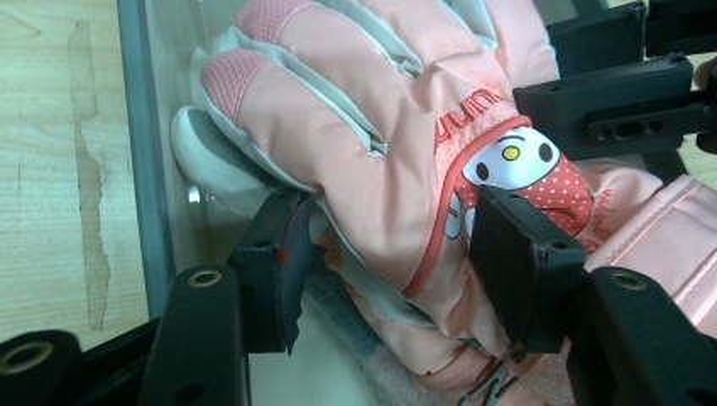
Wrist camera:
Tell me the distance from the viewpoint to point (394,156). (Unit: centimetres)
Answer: 8.4 cm, roughly.
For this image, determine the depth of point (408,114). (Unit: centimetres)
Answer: Estimated at 8.6 cm.
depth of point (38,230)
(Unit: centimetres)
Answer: It's about 15.6 cm away.
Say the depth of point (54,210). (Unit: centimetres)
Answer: Looks like 15.9 cm.
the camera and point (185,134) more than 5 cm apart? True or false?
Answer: True.
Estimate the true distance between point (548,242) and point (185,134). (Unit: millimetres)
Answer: I'd say 85 mm.
